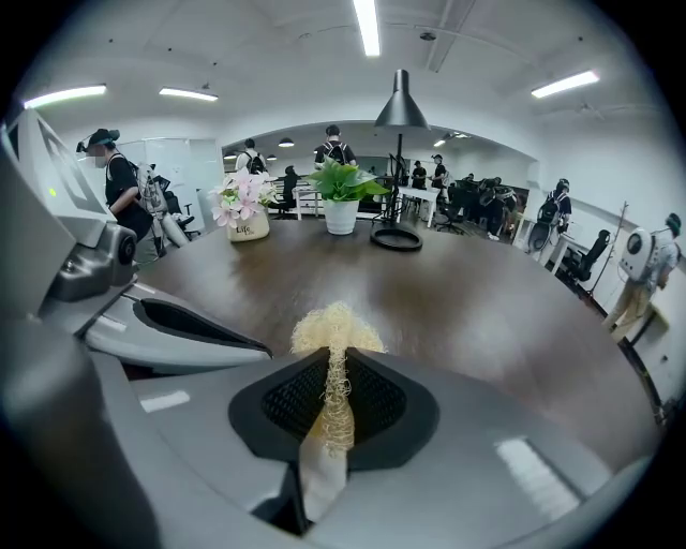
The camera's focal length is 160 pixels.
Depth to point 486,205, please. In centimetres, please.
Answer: 294.8 centimetres
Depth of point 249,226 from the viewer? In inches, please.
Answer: 15.5 inches
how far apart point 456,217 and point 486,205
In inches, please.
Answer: 51.5 inches
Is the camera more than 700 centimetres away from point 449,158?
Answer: No
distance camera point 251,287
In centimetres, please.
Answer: 23.8 centimetres
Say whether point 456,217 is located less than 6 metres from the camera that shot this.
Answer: Yes
